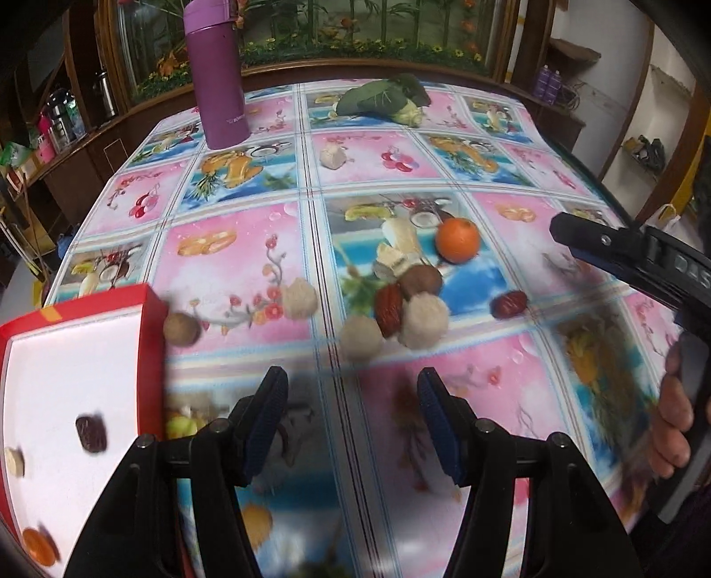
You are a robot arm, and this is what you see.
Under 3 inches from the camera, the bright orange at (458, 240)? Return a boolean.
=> false
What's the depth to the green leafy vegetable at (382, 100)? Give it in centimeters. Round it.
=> roughly 31 centimeters
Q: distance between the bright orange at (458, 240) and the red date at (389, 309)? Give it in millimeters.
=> roughly 69 millimeters
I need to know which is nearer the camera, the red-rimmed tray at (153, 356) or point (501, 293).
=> the red-rimmed tray at (153, 356)
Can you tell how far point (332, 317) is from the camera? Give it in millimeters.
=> roughly 164 millimeters
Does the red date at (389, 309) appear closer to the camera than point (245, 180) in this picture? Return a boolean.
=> true
